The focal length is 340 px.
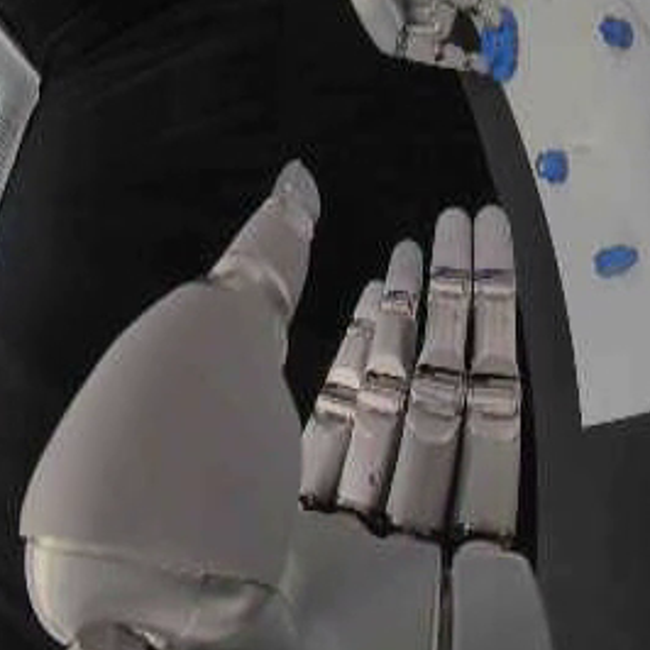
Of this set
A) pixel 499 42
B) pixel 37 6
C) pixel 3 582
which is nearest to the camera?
pixel 499 42

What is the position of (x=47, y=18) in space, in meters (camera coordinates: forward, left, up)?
(0.923, 1.237, 1.179)

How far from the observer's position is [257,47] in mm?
928

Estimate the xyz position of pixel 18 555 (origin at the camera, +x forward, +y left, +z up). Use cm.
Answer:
(55.4, 79.3, -51.8)

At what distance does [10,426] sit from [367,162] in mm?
1135

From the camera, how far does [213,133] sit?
84.2 centimetres

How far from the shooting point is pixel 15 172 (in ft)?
2.99

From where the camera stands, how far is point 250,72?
89.9 cm

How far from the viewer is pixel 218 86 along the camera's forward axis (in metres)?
0.89

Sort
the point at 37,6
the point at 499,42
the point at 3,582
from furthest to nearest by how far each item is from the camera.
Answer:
1. the point at 37,6
2. the point at 3,582
3. the point at 499,42

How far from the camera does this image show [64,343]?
705 mm

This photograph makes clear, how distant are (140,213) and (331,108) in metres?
0.57

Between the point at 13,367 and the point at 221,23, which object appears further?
the point at 221,23

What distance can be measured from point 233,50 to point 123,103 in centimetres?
42.3

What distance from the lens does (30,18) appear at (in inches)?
35.00

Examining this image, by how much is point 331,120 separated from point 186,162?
15.95 inches

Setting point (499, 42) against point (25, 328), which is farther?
point (25, 328)

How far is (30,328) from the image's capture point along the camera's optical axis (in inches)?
28.33

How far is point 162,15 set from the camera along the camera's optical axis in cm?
106.3

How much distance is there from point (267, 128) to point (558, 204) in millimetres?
772

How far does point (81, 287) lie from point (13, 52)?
1318 millimetres

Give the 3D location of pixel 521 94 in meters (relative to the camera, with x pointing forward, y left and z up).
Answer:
(0.248, -0.183, 0.160)

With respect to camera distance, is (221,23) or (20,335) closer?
(20,335)
